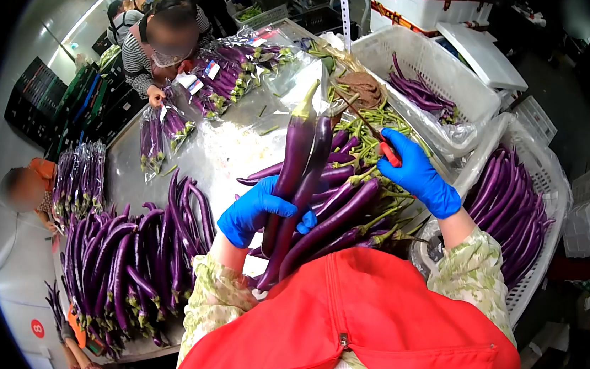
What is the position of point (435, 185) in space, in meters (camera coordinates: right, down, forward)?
(0.201, 0.000, 0.268)

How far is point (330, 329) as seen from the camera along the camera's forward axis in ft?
0.589

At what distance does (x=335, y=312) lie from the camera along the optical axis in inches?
8.44

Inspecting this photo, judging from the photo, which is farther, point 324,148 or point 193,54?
point 193,54

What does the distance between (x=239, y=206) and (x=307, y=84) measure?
22.23 inches

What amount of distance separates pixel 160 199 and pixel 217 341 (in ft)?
2.140

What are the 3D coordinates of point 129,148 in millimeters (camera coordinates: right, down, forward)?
(-824, -176, 839)

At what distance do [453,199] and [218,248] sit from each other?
368 mm

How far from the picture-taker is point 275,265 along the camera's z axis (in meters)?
0.353

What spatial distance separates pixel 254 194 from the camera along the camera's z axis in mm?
301

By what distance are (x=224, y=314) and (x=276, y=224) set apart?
6.83 inches

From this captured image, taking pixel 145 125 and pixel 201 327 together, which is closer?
pixel 201 327

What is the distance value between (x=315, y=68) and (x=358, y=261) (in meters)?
0.670

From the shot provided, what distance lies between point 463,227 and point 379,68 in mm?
990

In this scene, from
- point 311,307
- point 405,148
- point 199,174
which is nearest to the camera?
point 311,307

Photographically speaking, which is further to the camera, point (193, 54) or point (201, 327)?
point (193, 54)

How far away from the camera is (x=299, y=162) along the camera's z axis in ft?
0.889

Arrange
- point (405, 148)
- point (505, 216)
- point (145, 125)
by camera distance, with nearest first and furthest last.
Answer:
point (405, 148) < point (505, 216) < point (145, 125)

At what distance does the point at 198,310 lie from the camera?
28.5 cm

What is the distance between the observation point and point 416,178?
278mm

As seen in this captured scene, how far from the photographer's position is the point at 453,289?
25.3 centimetres

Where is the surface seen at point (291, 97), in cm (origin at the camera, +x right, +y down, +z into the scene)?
(-1.4, -29.6, 70.4)

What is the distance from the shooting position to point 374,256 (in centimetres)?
36.4
